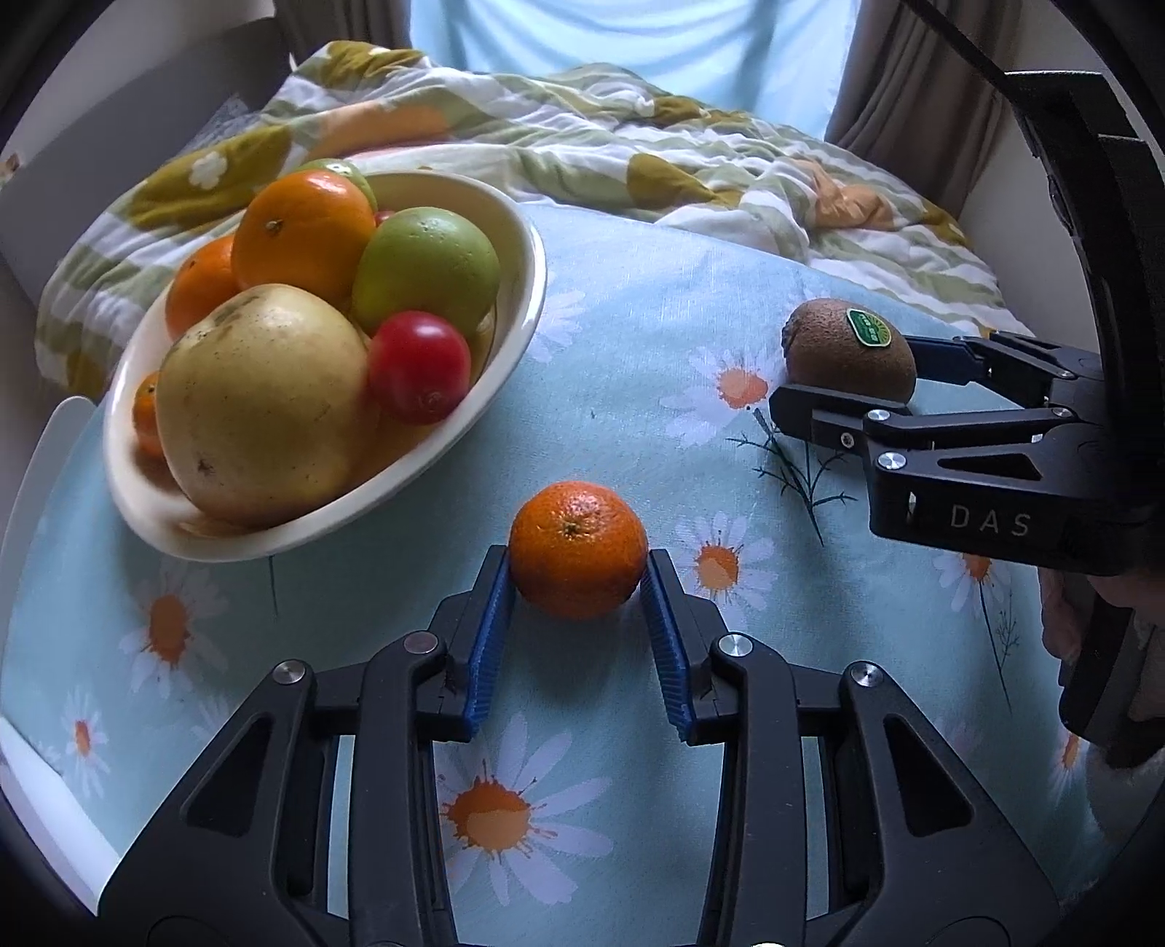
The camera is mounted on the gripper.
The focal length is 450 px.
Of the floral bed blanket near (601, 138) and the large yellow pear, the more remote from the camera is the floral bed blanket.
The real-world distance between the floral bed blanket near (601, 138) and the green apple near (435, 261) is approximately 62.1 centimeters.
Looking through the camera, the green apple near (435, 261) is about 12.5 centimeters away.
